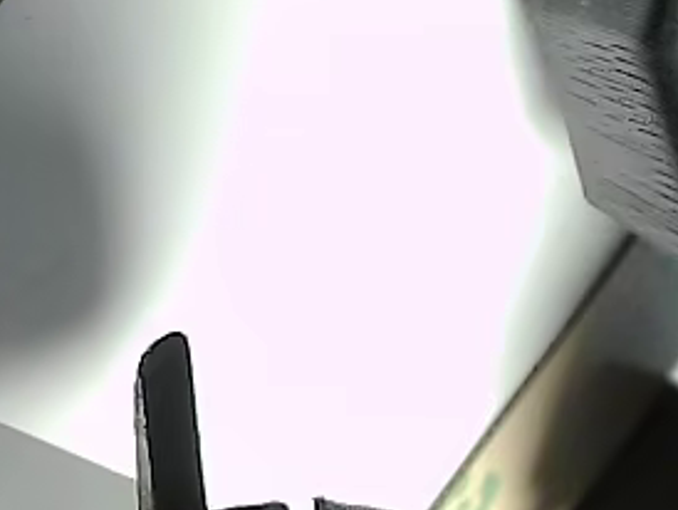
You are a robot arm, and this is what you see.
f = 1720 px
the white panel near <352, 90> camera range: 14.8 centimetres
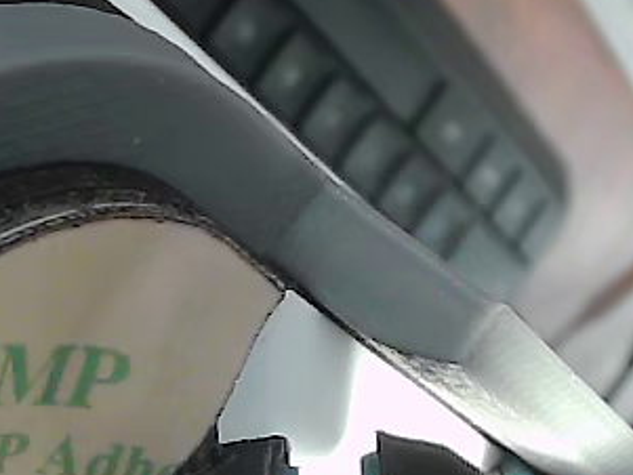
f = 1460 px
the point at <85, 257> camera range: 10.3 centimetres
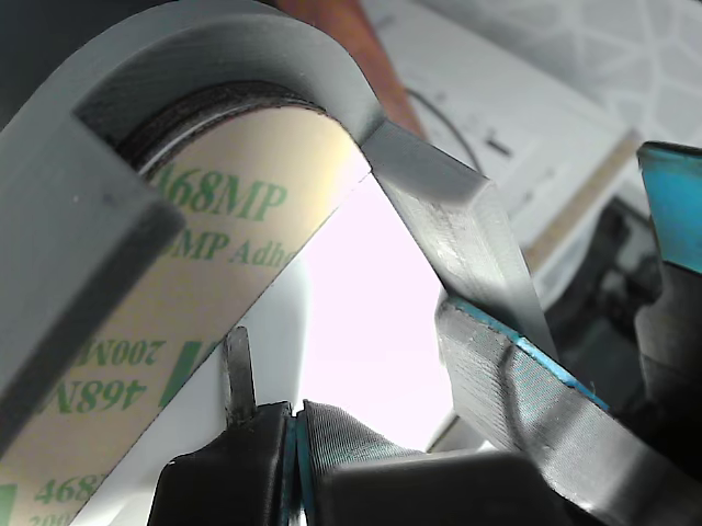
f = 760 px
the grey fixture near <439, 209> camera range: 11.0 centimetres
